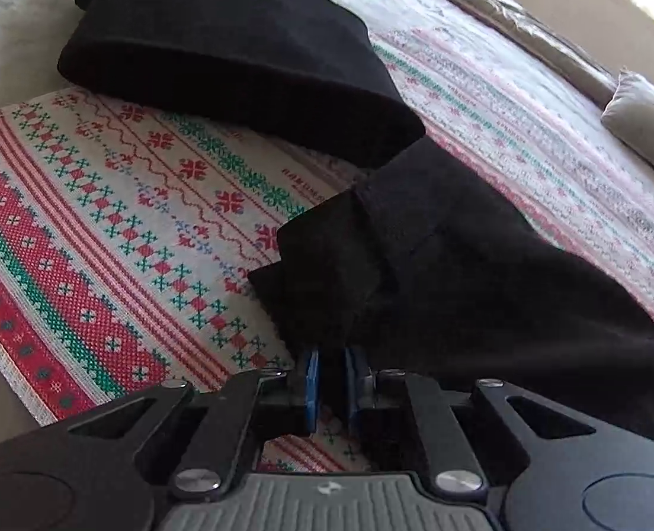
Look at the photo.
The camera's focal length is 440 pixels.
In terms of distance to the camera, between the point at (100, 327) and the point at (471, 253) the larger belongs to the point at (471, 253).
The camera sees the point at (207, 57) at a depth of 9 inches.
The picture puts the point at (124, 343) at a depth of 6 inches.
